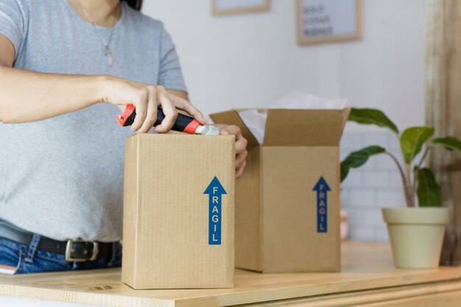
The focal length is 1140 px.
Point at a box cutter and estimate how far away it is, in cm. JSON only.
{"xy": [177, 126], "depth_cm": 187.2}
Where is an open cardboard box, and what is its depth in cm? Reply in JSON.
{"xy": [290, 193], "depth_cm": 214.1}
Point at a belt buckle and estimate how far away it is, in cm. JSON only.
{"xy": [78, 259], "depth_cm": 209.7}
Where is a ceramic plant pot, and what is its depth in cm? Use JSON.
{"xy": [416, 235], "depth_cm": 230.0}
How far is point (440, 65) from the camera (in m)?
2.482
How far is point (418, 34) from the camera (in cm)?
308.3
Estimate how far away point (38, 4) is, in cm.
208.3
